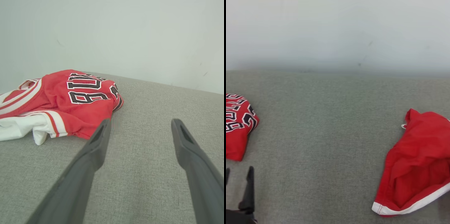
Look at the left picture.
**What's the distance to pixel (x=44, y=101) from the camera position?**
26.0 cm

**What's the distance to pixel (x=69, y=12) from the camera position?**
52.3 cm

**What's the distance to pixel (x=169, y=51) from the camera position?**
51.5 cm

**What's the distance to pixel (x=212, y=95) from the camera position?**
36.8 cm

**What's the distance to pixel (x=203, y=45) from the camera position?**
47.5 cm

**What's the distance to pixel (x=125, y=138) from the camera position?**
23.4 cm

